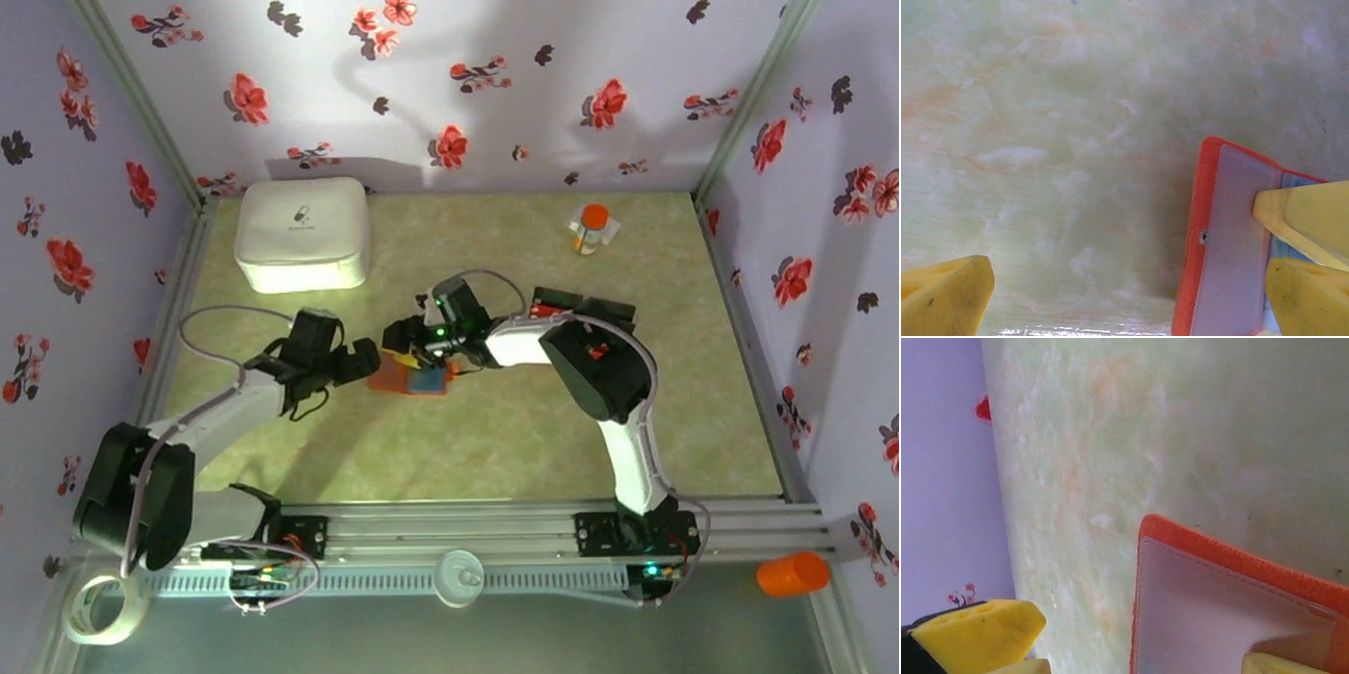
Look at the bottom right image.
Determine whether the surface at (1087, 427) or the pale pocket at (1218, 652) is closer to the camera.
The pale pocket at (1218, 652).
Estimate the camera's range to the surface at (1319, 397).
Around 8.3 centimeters.
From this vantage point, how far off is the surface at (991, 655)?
Around 19.6 centimeters.
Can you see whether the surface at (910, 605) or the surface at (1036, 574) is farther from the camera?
The surface at (910, 605).
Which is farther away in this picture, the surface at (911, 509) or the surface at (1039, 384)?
The surface at (911, 509).
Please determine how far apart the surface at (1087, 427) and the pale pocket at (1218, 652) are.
Around 13.3 centimeters.
